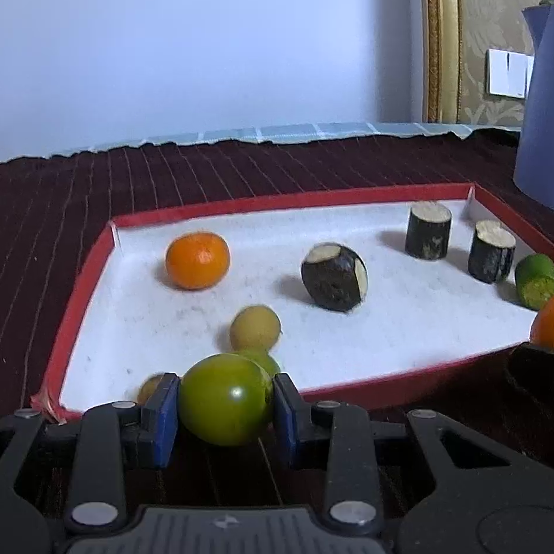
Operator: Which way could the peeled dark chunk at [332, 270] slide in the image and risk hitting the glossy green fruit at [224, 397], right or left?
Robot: left
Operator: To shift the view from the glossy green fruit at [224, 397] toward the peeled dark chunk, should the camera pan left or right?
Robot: right
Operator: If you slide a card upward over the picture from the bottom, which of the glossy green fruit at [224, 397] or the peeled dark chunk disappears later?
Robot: the peeled dark chunk
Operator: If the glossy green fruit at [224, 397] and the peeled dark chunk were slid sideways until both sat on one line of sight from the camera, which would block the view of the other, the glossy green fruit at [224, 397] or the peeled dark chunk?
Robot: the glossy green fruit
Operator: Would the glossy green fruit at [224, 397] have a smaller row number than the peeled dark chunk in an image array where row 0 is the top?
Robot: no
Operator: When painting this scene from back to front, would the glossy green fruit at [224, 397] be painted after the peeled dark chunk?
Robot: yes
